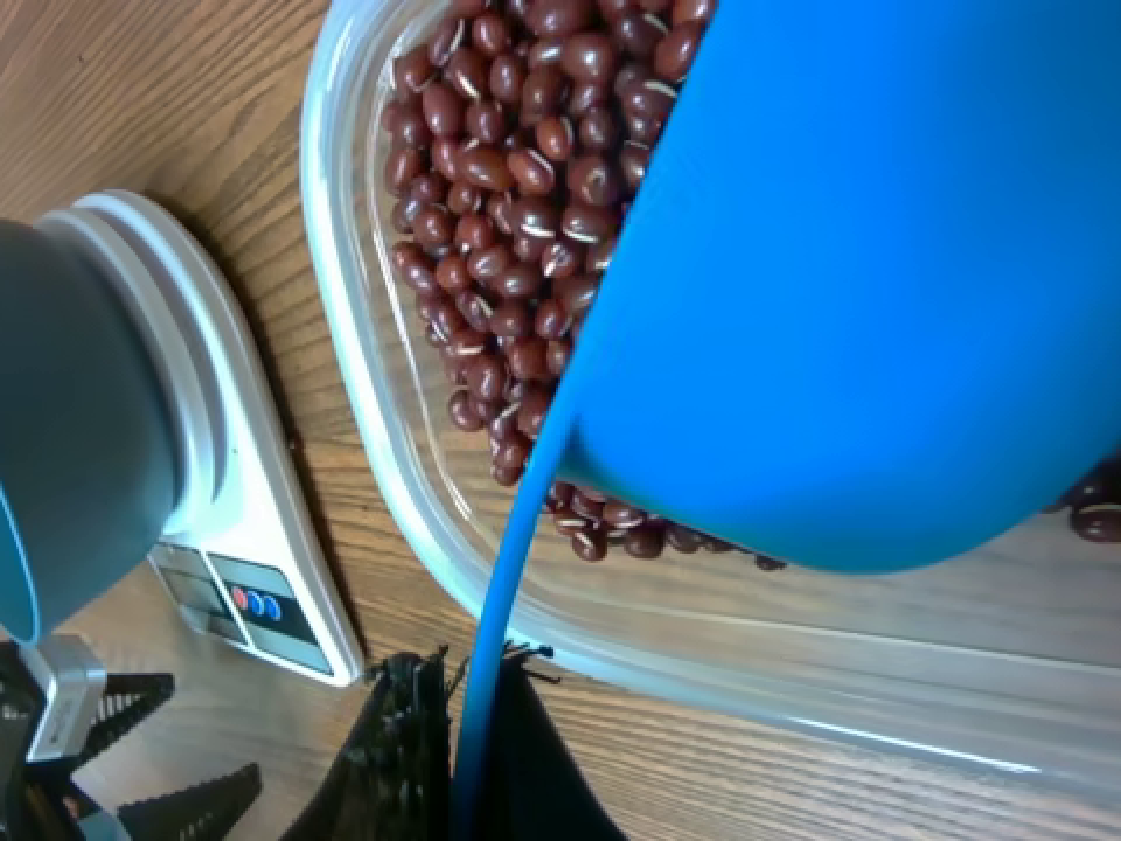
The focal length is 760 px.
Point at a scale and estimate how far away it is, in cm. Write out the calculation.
Location: (234, 559)
Endpoints: (112, 189), (274, 662)
Apparent size = sqrt((274 - 112)**2 + (662 - 189)**2) = 500 px
Physical size ~ 21.6 cm
Distance = focal length * physical size / apparent size = 760 * 21.6 / 500 = 32.8 cm
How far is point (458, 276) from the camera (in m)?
0.132
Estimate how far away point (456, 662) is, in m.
0.279
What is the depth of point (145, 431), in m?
0.264
